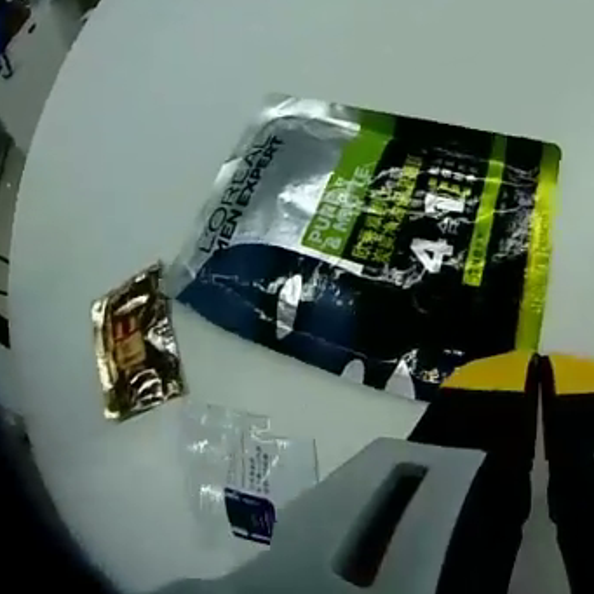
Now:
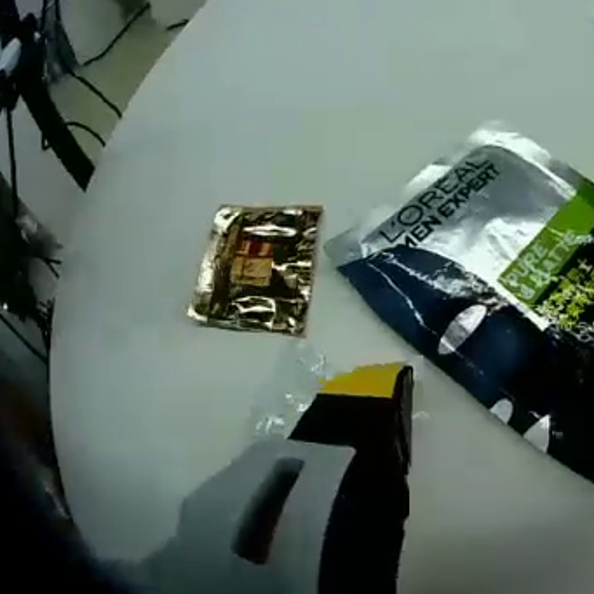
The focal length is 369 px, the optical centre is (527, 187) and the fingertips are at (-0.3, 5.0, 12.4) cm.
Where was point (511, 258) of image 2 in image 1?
[310, 216]
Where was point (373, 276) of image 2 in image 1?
[207, 292]
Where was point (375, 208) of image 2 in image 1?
[191, 228]
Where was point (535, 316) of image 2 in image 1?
[349, 263]
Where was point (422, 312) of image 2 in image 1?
[257, 305]
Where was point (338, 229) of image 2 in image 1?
[169, 264]
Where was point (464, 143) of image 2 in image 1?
[250, 130]
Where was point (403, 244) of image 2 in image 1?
[217, 249]
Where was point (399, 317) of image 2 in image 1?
[239, 320]
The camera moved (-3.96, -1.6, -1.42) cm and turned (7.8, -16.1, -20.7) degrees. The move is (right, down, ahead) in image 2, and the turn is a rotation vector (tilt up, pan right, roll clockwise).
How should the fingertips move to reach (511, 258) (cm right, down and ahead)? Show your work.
Match in image 1: (310, 216)
Lens distortion: too large to triangulate
Estimated depth ≈ 14.4 cm
Right of the camera = (x - centre x) · depth / focal length = (511 - 527) · 14.4 / 369 = -0.6 cm
Down from the camera = (y - centre y) · depth / focal length = (258 - 187) · 14.4 / 369 = 2.8 cm
Offset = (right, down, depth) - fingertips = (-0.6, 2.8, 14.4) - (-0.3, 5.0, 12.4) = (-0.3, -2.2, 2.0) cm
Between the fingers? no
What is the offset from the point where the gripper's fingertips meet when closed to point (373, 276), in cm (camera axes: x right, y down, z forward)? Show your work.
Match in image 1: (207, 292)
Lens distortion: too large to triangulate
Estimated depth ≈ 13.7 cm
Right of the camera ≈ -6.2 cm
Down from the camera ≈ 3.6 cm
Offset = (right, down, depth) - fingertips = (-6.2, 3.6, 13.7) - (-0.3, 5.0, 12.4) = (-5.9, -1.4, 1.3) cm
Between the fingers? no
